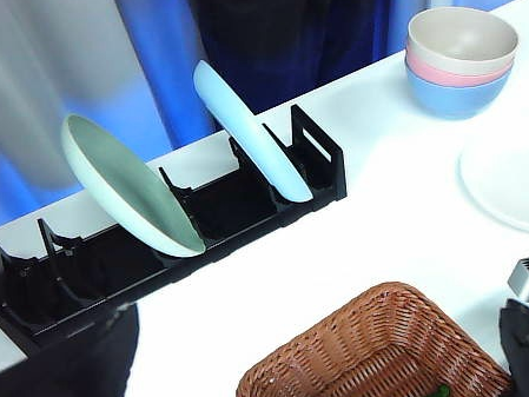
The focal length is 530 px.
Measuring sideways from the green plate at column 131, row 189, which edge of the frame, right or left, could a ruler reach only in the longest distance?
right

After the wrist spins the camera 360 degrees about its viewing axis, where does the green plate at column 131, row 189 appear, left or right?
left

